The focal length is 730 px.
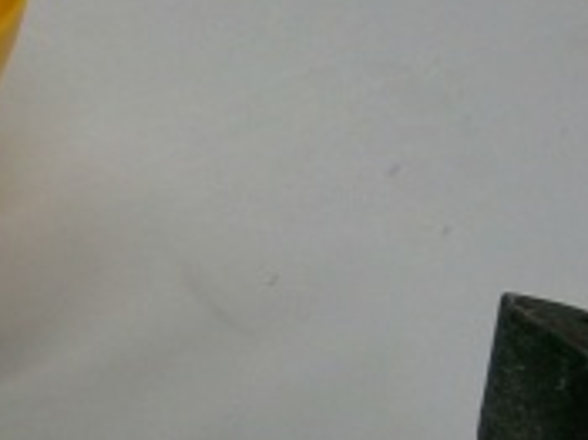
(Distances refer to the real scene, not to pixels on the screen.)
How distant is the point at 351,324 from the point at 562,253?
6.7 centimetres

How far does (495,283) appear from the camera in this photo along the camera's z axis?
7.62 inches

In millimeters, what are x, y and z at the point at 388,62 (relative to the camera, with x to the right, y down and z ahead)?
(27, -48, 241)

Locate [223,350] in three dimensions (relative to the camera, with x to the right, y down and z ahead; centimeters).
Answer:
(-1.5, 2.9, 15.8)

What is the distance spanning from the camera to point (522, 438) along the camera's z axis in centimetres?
9.2

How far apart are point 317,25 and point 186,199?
0.090 metres

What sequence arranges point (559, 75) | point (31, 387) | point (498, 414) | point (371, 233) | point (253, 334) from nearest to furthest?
point (498, 414), point (31, 387), point (253, 334), point (371, 233), point (559, 75)

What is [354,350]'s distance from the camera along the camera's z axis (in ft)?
0.552

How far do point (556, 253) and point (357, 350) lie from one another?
0.067 meters

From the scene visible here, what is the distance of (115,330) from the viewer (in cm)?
15.3

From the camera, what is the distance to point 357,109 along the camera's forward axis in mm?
223

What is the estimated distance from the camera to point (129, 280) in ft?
0.532

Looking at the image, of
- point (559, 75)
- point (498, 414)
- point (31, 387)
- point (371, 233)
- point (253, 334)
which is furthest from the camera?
point (559, 75)

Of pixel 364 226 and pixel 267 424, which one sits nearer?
pixel 267 424

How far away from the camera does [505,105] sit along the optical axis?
242mm

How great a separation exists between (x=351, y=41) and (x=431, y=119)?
0.122 feet

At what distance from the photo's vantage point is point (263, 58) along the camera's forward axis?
22.6cm

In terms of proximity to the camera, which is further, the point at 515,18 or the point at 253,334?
the point at 515,18

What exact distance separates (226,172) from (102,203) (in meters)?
0.034

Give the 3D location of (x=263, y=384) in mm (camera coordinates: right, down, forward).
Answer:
(-7, 35, 156)

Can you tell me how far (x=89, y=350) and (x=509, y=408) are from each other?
0.087 m

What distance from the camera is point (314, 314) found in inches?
6.74
